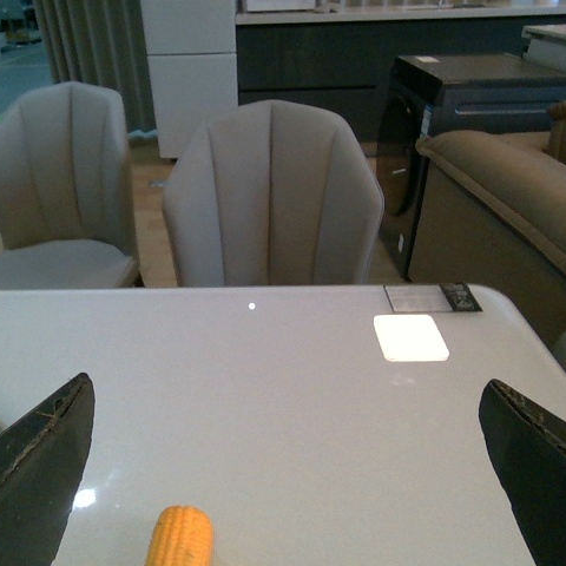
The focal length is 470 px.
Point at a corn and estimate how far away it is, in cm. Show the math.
Position in the image: (179, 537)
Opposite edges: (151, 535), (214, 535)
Size in pixels = 214 - 151 = 63 px
Actual size ≈ 5.1 cm
Distance = focal length * actual size / size in pixels = 470 * 5.1 / 63 = 38.0 cm
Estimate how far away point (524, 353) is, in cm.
64.9
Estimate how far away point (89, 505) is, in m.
0.454
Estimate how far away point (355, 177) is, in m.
1.004
